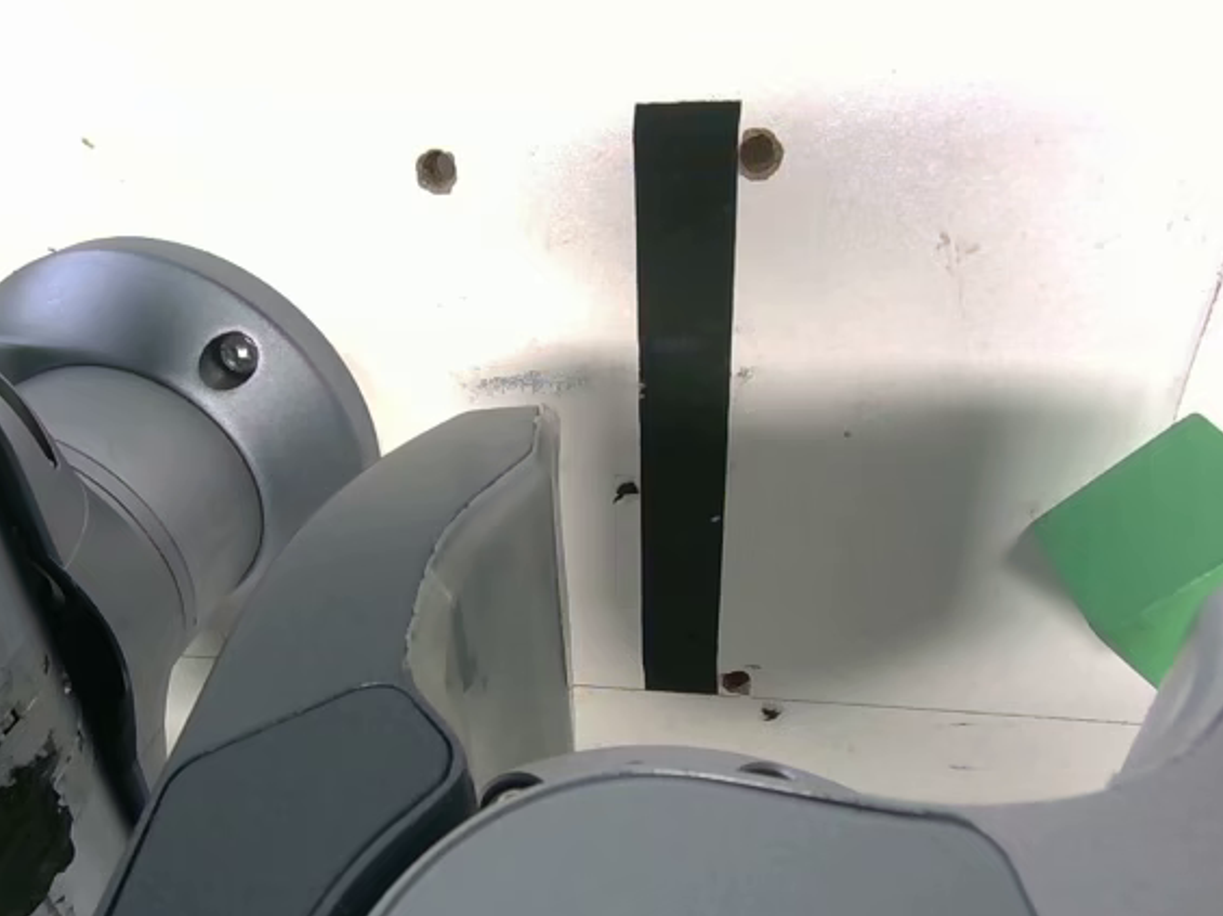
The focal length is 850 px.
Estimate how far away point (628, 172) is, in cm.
16.7
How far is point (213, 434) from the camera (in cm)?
18.4
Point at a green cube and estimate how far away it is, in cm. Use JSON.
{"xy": [1143, 540], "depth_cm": 16.5}
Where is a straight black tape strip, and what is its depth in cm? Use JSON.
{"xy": [687, 144], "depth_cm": 16.3}
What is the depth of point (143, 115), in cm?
17.6
